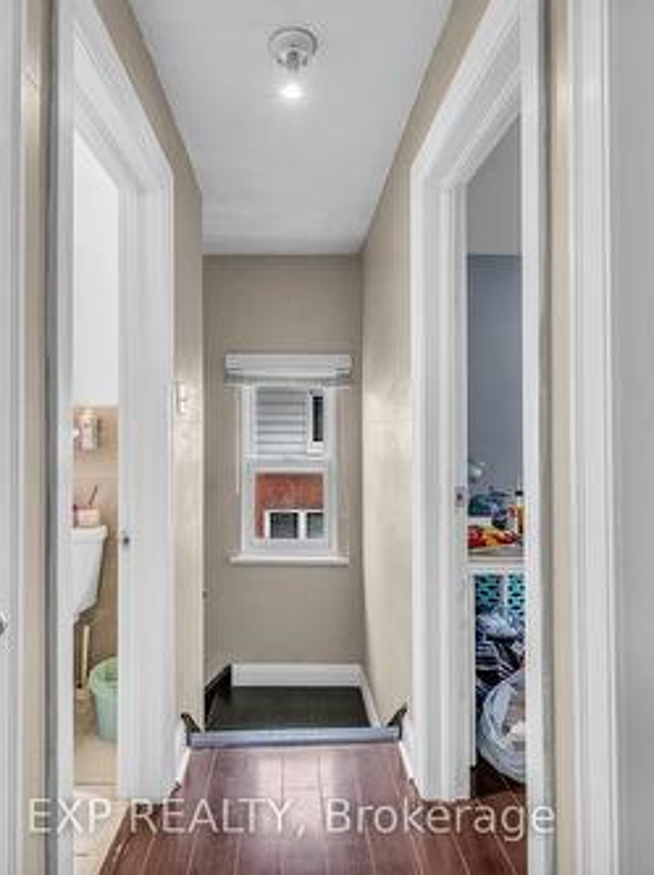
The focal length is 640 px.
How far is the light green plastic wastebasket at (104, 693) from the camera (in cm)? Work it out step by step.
Edge pixels: (105, 659), (104, 739)
True span ≈ 32.2 cm
Span in the image = √((105 − 104)² + (739 − 659)²) = 80 px
Distance from the camera = focal length × true span ÷ span in the image = 640 × 32.2 ÷ 80 = 257.6 cm
